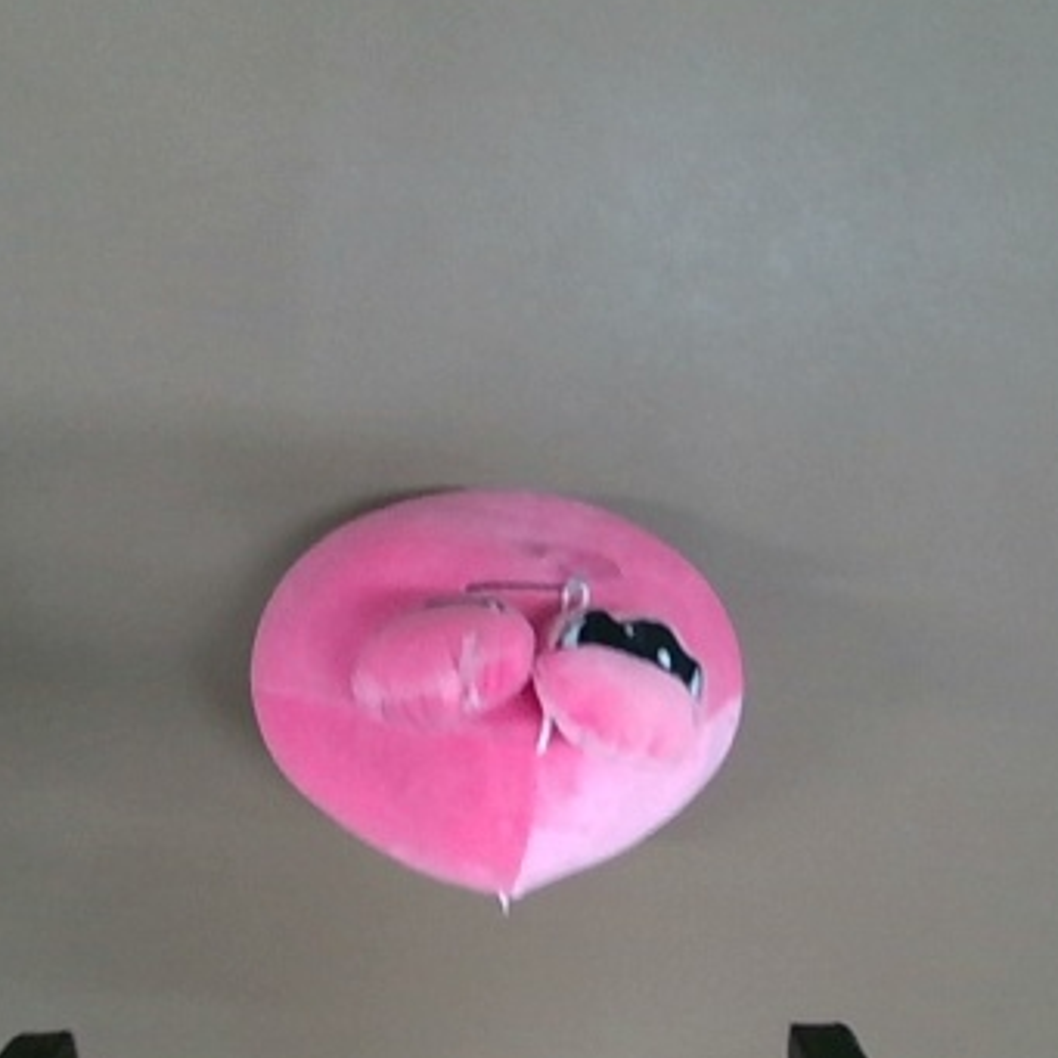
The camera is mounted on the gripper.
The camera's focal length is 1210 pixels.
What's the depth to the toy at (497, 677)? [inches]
14.0
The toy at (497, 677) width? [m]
0.158
